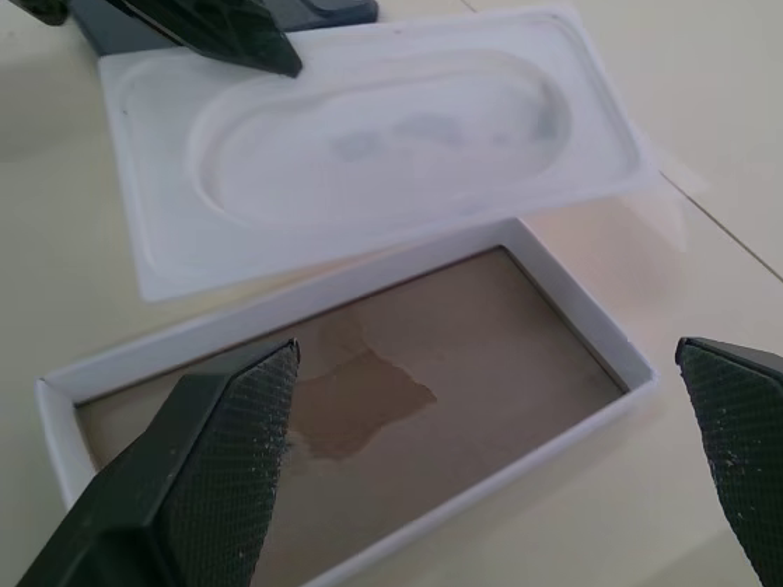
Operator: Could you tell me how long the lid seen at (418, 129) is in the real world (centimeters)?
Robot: 17.1cm
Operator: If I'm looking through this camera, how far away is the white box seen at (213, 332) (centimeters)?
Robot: 20.0cm
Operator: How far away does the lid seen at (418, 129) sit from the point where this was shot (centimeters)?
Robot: 19.7cm
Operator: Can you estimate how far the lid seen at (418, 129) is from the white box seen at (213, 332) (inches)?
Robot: 4.1in
